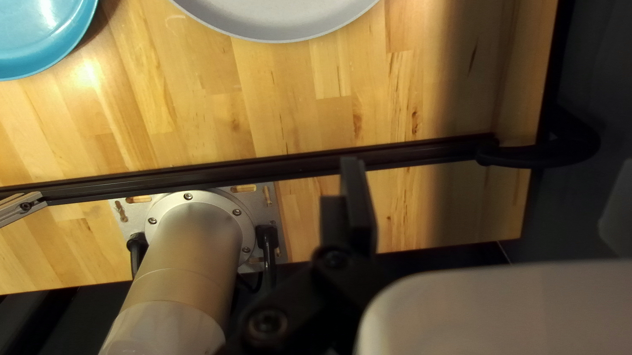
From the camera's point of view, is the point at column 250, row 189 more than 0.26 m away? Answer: yes
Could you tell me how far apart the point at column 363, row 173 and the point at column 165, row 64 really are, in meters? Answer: 0.337 m
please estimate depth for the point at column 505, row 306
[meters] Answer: 0.071 m
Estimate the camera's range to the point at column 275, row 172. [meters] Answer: 0.464 m
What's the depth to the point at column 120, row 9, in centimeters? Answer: 38.4 cm
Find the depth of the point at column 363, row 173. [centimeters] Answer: 13.2 cm
